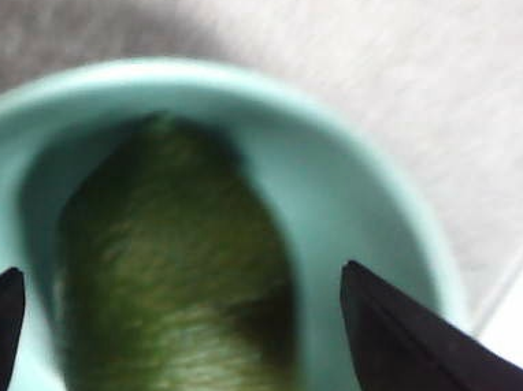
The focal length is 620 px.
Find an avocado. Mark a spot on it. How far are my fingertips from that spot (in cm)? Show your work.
Where the fingertips would meet: at (190, 282), depth ≈ 12.3 cm
Avocado: at (175, 312), depth ≈ 11.4 cm
Ahead = object depth − fingertip depth = 11.4 − 12.3 = -0.9 cm
Right of the fingertips ≈ -0.3 cm
Down from the fingertips ≈ 0.3 cm
Total distance = √(ahead² + right² + down²) = √((-0.9)² + (-0.3)² + 0.3²) = 1.0 cm
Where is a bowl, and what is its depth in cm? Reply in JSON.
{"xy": [353, 160], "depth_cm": 12.5}
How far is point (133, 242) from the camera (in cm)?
11.8
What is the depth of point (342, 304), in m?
0.122
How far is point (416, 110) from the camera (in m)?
0.183
